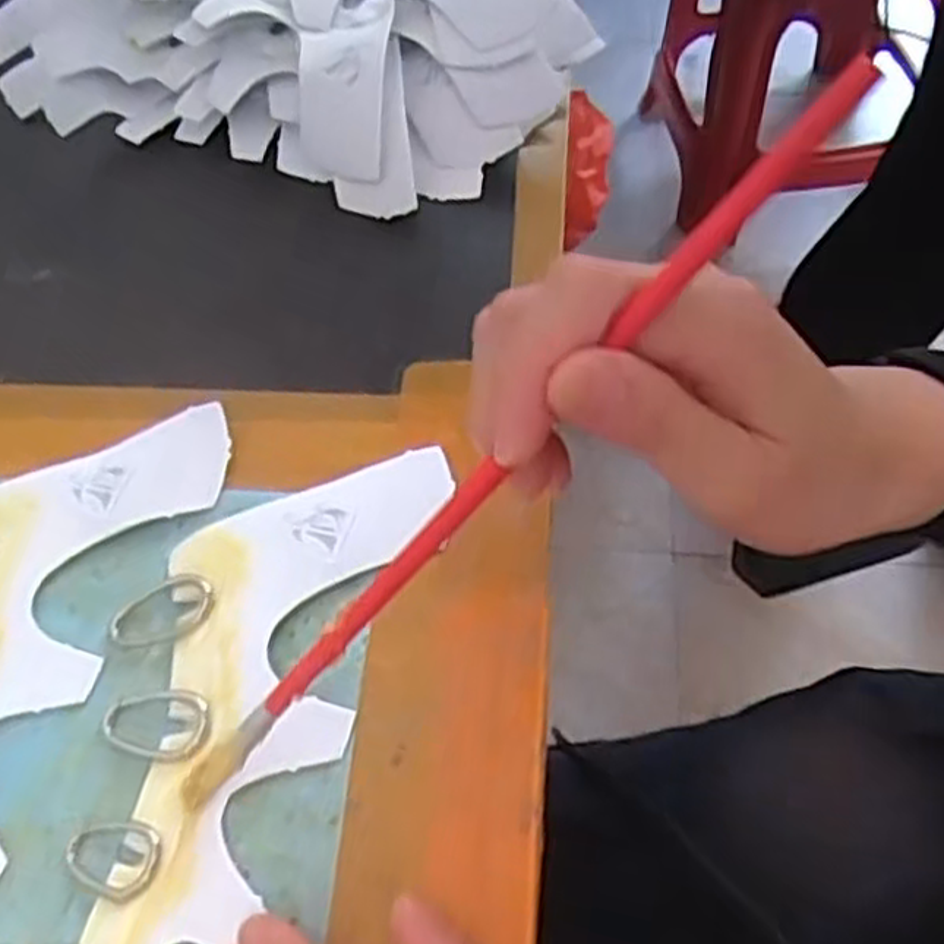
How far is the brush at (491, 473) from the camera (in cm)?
23.4
